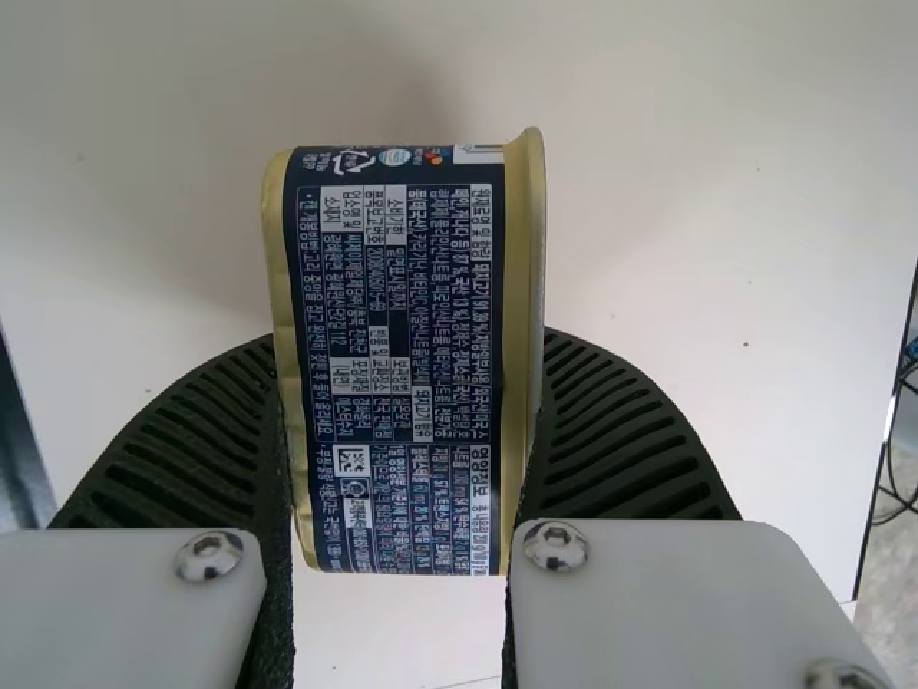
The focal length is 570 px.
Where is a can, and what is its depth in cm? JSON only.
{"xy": [406, 250], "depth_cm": 9.3}
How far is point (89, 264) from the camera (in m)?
0.158
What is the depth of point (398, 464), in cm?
10.8
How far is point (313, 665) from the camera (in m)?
0.215
